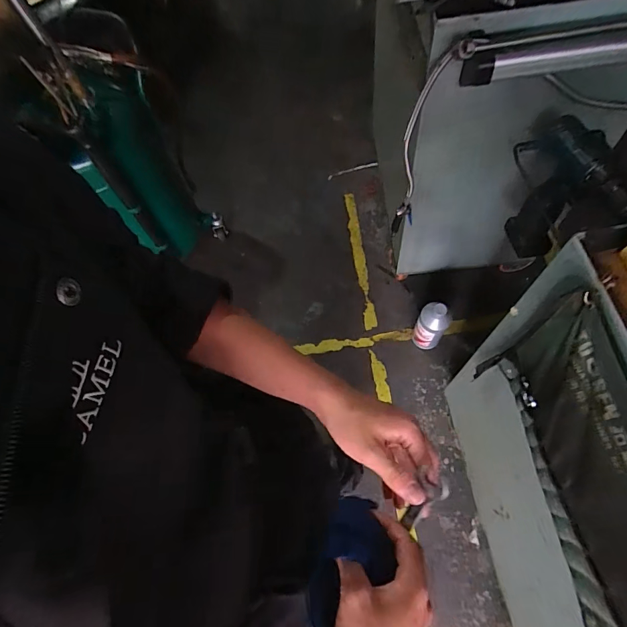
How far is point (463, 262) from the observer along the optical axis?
4.311ft

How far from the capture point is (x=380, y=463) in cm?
37.2

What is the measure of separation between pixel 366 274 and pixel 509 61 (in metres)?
0.962

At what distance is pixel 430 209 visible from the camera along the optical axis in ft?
3.633

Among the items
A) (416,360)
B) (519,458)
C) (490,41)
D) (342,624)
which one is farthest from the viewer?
(416,360)

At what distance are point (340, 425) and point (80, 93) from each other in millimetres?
1149

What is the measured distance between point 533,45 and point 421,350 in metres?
0.964

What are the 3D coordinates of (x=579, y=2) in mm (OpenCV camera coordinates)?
(441, -515, 669)

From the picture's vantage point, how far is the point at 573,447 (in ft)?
1.713

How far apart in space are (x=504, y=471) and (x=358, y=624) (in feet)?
2.721

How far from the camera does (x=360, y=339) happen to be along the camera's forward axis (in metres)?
1.490

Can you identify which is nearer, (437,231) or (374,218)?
(437,231)

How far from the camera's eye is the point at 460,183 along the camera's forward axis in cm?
102.5

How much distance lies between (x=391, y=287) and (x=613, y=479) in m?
1.175

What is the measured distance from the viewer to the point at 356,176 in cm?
185.1

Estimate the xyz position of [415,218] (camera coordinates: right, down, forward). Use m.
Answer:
(0.288, -0.267, 1.139)

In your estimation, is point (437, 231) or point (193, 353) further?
point (437, 231)

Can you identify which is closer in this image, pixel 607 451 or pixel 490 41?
pixel 607 451

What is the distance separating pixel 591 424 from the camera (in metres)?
0.485

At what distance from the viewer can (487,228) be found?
3.804 ft

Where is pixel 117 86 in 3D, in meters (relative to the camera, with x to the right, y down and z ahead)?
(-0.564, -0.652, 1.164)

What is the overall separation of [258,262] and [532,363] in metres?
1.285

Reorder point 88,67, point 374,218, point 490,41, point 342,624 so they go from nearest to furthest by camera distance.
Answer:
point 342,624 < point 490,41 < point 88,67 < point 374,218
